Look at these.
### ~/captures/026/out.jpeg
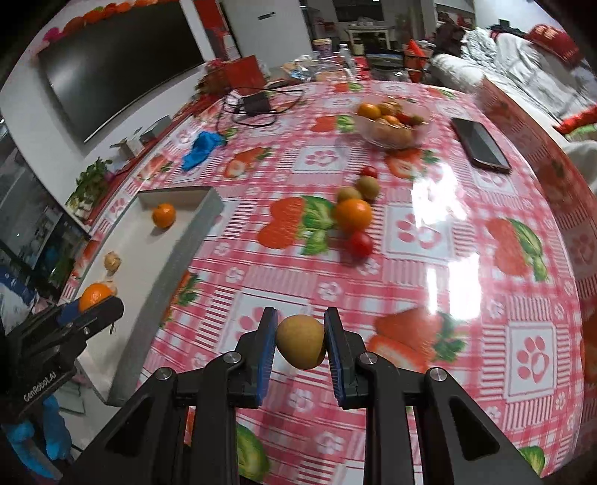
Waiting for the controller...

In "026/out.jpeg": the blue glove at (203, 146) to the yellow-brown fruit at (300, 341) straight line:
17 inches
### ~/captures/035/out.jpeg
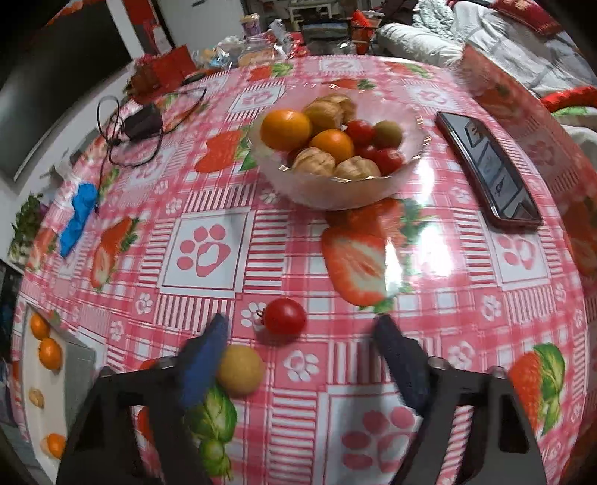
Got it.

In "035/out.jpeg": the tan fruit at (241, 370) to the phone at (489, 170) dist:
10 inches
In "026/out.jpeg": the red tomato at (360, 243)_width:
1 inch
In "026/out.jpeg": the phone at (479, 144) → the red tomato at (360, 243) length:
11 inches
